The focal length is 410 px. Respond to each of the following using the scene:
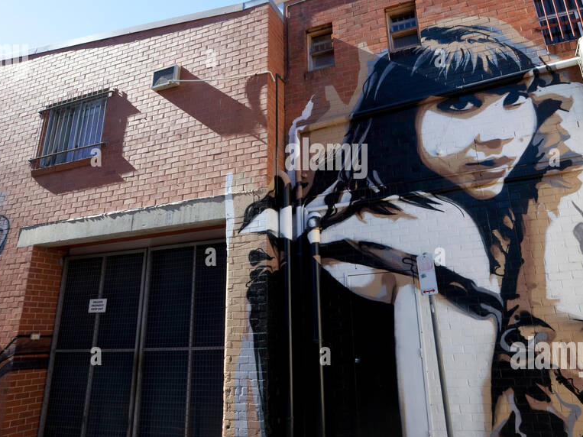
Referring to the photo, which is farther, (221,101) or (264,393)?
(221,101)

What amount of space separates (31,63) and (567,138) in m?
9.75

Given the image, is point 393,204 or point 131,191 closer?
point 393,204

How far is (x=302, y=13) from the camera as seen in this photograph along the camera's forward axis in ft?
22.1

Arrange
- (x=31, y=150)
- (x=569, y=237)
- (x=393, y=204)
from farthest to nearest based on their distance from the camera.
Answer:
(x=31, y=150), (x=393, y=204), (x=569, y=237)

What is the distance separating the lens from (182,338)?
6.22m

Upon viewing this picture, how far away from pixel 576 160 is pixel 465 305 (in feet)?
7.10

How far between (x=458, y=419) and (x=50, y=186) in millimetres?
7202

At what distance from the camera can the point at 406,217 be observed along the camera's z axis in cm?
518

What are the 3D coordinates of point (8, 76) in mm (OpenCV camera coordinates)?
(-5824, -2995, 8846)

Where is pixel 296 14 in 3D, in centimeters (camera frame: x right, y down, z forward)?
(12, -351, 677)

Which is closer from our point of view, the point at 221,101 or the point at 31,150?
the point at 221,101

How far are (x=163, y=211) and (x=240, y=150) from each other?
4.68ft

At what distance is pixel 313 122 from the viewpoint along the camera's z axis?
6036 millimetres

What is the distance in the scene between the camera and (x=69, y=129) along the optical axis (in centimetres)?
767

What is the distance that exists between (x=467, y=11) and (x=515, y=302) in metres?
4.09

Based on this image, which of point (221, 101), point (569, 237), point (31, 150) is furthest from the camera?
point (31, 150)

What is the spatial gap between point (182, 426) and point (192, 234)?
266cm

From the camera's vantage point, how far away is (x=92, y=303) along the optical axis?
700cm

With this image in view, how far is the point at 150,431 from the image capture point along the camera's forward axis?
20.2ft

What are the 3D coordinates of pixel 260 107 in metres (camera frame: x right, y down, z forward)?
(-0.42, -1.67, 5.98)

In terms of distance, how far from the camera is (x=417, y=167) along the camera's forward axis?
5.27m

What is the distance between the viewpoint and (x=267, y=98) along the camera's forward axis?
19.6ft
